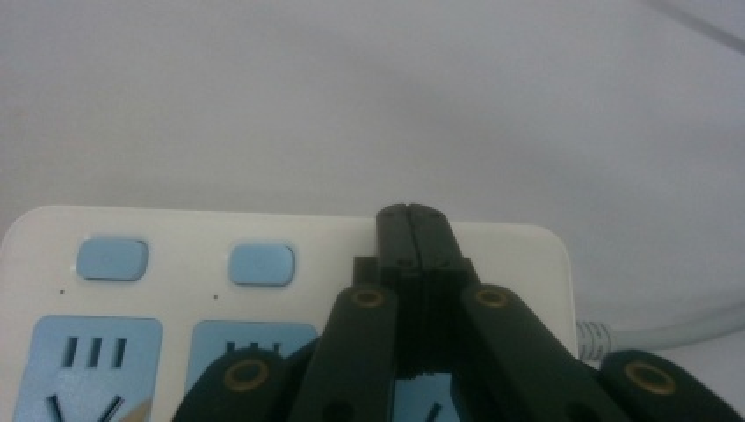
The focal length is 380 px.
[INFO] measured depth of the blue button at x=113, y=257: 10.6 cm
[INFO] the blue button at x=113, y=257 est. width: 1.2 cm
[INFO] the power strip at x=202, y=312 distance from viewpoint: 10.5 cm
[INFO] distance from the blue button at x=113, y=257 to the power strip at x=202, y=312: 3.0 cm
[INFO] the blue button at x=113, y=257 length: 1.9 cm
